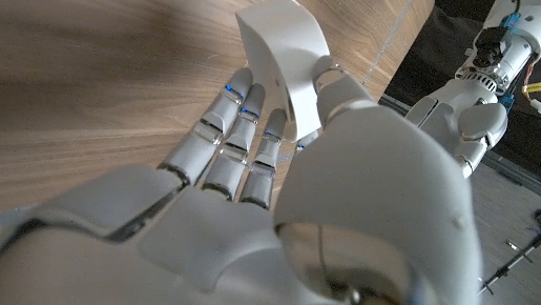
**Depth comparison between pixel (433, 201) and pixel (532, 289): which is farther?**
Pixel (532, 289) is the farther one.

**Can you tell how far pixel (305, 92) is from the camera in centimeters?**
Around 13.3cm.

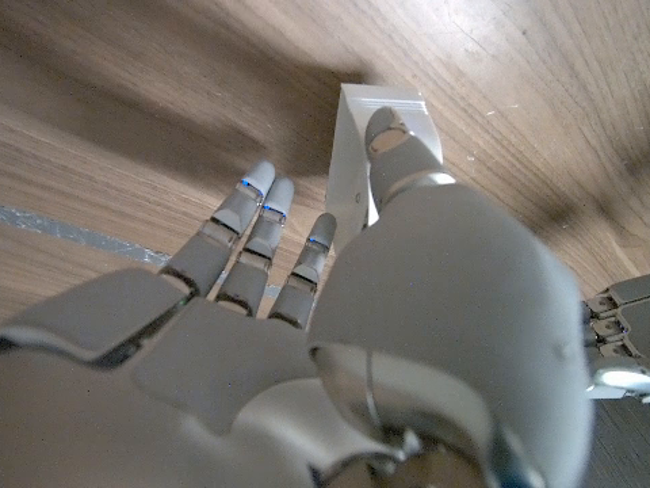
**Depth comparison between pixel (526, 182) and pixel (104, 327): which is farther?**
Pixel (526, 182) is the farther one.

**Can you tell how far pixel (144, 252) is from the camera in centimeters?**
Around 25.2cm.

